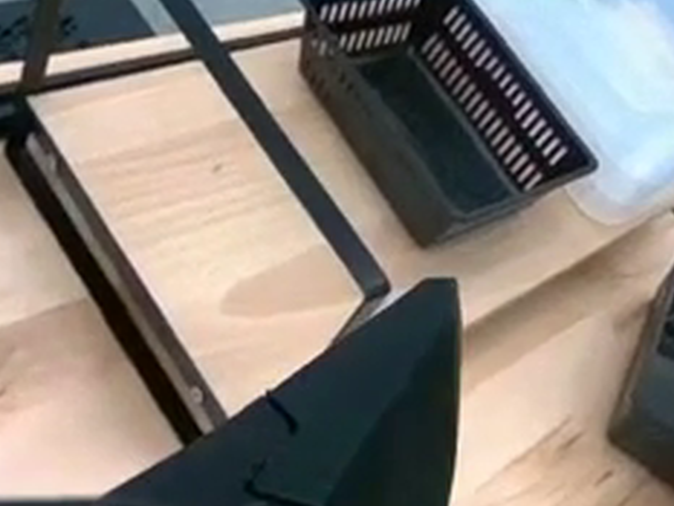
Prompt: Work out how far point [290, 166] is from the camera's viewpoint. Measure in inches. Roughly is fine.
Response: 13 in

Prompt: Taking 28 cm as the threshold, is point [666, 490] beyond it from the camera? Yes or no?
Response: yes

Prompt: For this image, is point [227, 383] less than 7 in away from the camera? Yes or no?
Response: no

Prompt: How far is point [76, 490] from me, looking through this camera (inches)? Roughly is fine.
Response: 17 in

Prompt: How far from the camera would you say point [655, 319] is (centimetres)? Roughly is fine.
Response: 58 cm

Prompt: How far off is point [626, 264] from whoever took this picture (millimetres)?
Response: 624 mm

